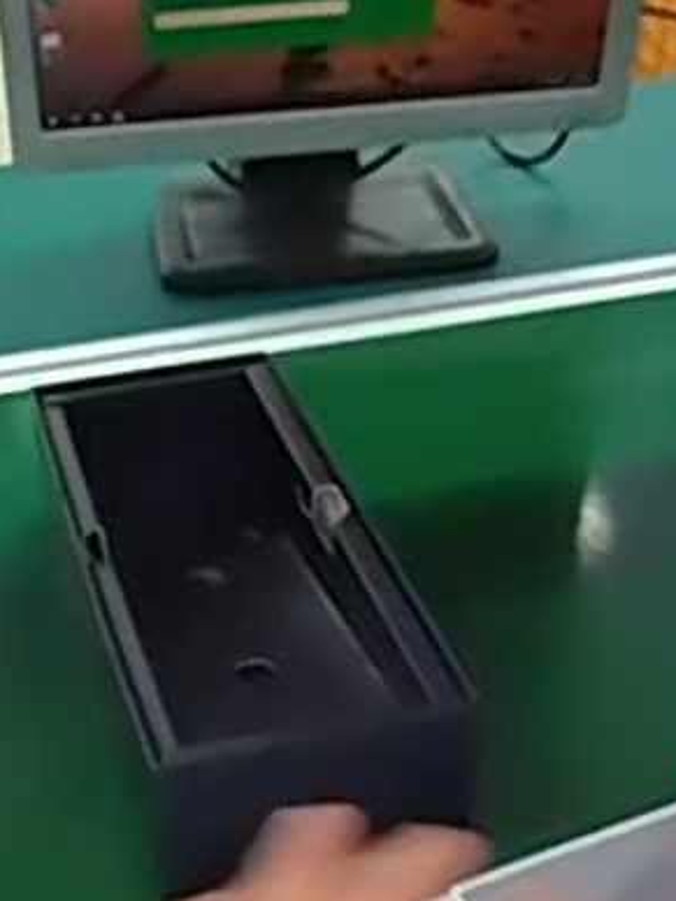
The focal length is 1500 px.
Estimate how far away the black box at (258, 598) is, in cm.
60.6
